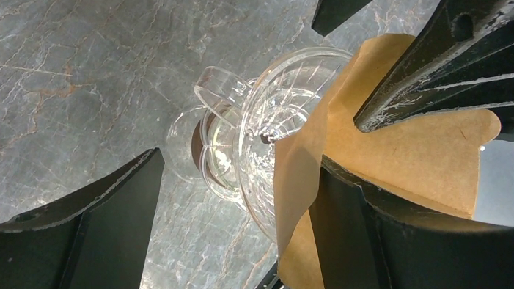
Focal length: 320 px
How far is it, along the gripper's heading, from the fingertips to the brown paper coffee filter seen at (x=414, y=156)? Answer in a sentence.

I'd say 6 mm.

